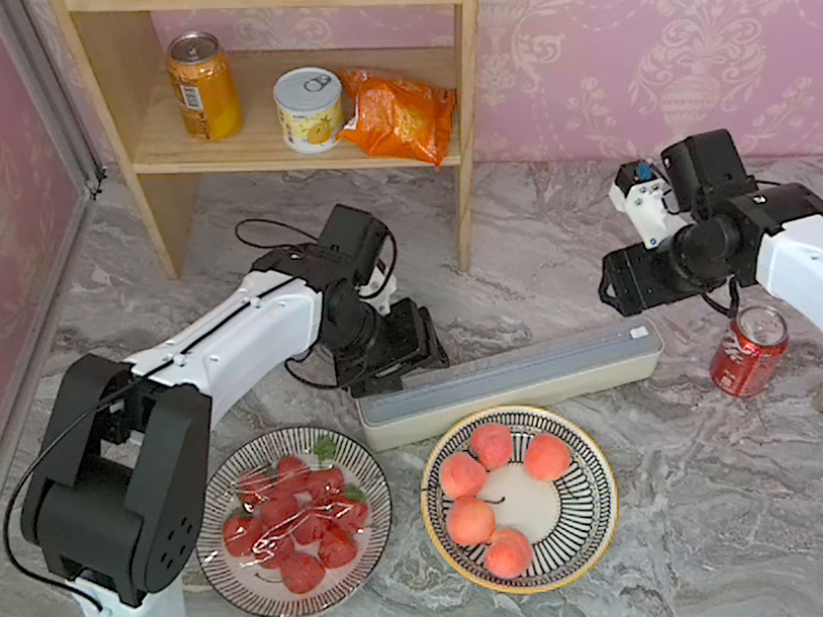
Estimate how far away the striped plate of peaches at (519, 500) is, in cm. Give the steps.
Actual size ≈ 20.2 cm
Endpoints: (450, 431), (588, 569)
Size in the image = √((588 - 450)² + (569 - 431)²) = 195 px
Focal length ≈ 840 px
Distance = focal length × actual size / size in the image = 840 × 20.2 / 195 = 87.0 cm
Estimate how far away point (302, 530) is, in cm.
85.5
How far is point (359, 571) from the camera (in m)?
0.841
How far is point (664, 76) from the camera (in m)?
1.139
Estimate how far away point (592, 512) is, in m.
0.891
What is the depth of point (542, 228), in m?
1.165
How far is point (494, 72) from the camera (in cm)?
113.7
